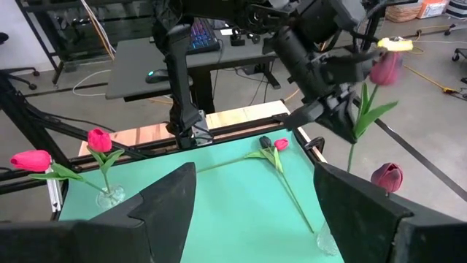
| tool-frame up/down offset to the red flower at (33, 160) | down: 109 mm |
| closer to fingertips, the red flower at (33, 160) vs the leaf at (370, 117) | leaf |
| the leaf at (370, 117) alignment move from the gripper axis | right: 188 mm and down: 48 mm |
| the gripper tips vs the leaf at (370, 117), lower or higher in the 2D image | lower |
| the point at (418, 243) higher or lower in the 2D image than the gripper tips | lower |
